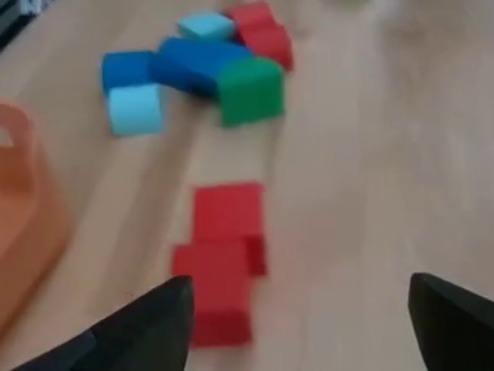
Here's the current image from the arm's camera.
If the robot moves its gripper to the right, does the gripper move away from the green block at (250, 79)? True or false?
True.
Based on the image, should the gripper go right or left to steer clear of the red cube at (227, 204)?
Right.
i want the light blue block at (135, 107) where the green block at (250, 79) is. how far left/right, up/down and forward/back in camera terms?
Right: 0.067 m, then up: 0.011 m, then back: 0.014 m.
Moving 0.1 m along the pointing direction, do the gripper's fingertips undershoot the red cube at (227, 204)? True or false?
False.
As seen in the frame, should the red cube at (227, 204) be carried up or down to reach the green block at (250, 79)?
Up.
